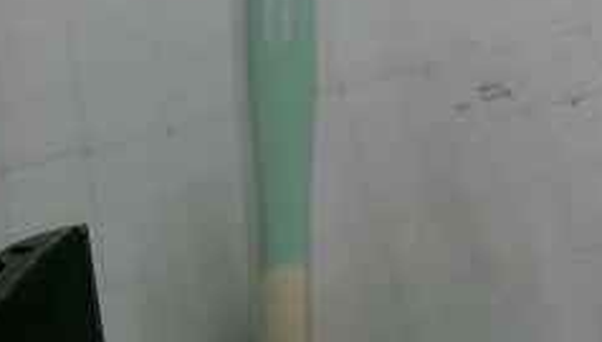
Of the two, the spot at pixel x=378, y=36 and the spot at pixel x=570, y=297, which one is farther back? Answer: Looks like the spot at pixel x=378, y=36.
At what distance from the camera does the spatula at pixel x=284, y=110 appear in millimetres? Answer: 152 millimeters or so.
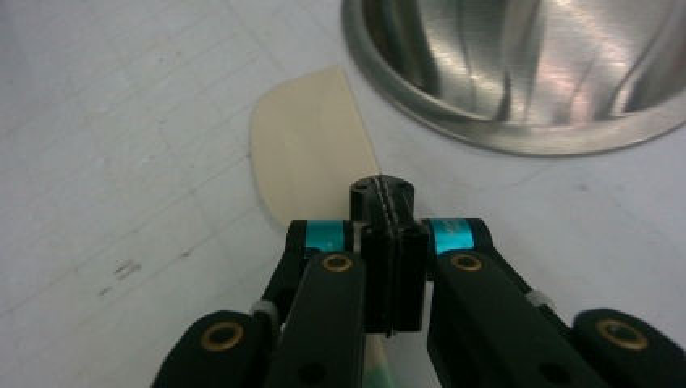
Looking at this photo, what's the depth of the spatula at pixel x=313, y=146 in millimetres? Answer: Somewhere near 125 millimeters.
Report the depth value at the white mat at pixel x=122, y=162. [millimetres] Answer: It's about 135 millimeters away.
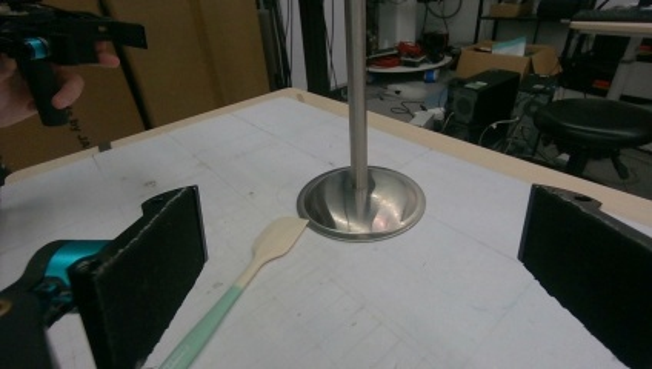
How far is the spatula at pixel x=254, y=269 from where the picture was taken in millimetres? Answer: Somewhere near 309 millimeters.
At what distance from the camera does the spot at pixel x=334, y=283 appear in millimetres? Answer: Roughly 287 millimeters from the viewpoint.
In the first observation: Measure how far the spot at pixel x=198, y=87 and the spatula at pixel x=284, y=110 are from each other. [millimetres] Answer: 26 millimeters or so.
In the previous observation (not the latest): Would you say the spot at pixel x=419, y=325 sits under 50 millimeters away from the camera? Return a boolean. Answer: False
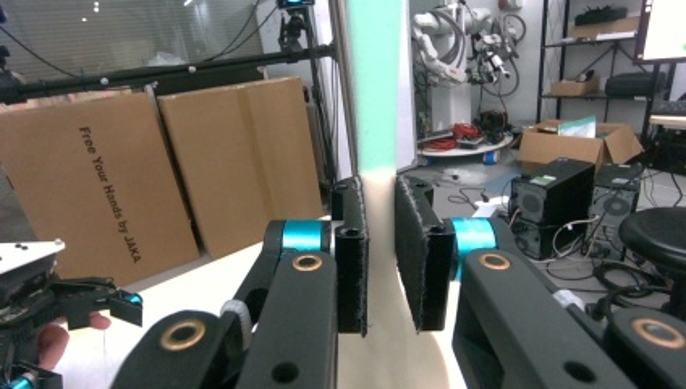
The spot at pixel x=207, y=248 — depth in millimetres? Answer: Maybe 1997 millimeters.
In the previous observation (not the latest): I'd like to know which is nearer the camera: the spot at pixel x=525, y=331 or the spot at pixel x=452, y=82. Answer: That's the spot at pixel x=525, y=331.
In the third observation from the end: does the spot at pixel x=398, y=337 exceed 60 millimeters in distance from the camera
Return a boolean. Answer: True
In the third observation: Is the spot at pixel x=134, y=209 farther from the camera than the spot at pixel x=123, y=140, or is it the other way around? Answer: Looks like the spot at pixel x=123, y=140.
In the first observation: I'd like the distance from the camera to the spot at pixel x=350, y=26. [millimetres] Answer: That's 160 millimeters.
